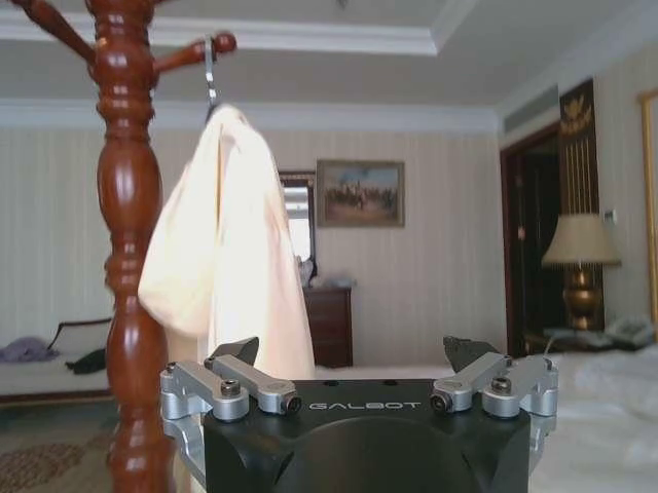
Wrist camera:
Question: So how far is the point at (620, 151) from the point at (307, 145)?
A. 2.36 m B. 1.64 m
Answer: A.

Question: How far off is the point at (521, 320) from whoever took this picture?
A. 2.16 m B. 6.38 m C. 3.71 m
Answer: C.

Question: Need depth of the point at (580, 247) from the camera.
A. 0.31 m B. 0.62 m C. 2.44 m D. 1.23 m
Answer: C.

Question: Compare the point at (620, 151) with the point at (307, 145): which one is closer to the camera?
A. the point at (307, 145) B. the point at (620, 151)
Answer: B.

Question: Pick the farther one: the point at (583, 336) or the point at (106, 19).
A. the point at (583, 336) B. the point at (106, 19)
Answer: A.

Question: What's the distance to the point at (599, 41) from the camera position?
A. 0.41 m B. 1.42 m C. 0.76 m D. 2.64 m
Answer: D.

